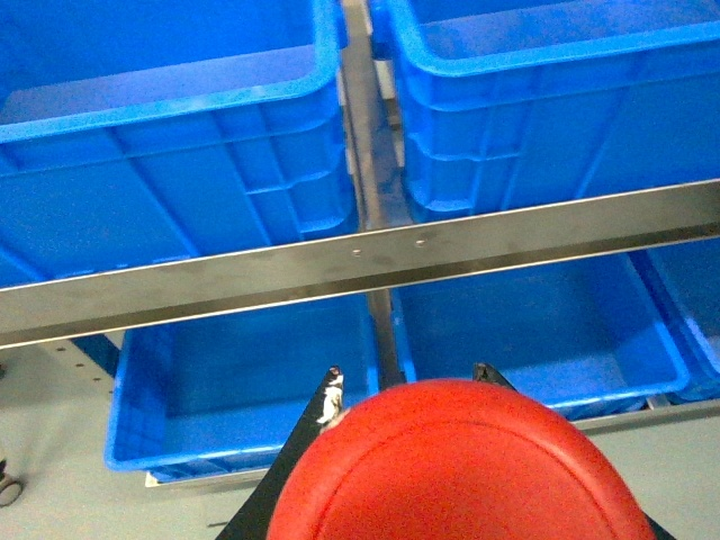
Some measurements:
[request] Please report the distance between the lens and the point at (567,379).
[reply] 835 mm
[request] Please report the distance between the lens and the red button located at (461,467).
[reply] 73 mm
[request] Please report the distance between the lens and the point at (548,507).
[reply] 68 mm
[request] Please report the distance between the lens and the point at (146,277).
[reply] 388 mm
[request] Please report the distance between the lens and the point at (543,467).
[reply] 71 mm
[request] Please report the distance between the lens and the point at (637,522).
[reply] 67 mm
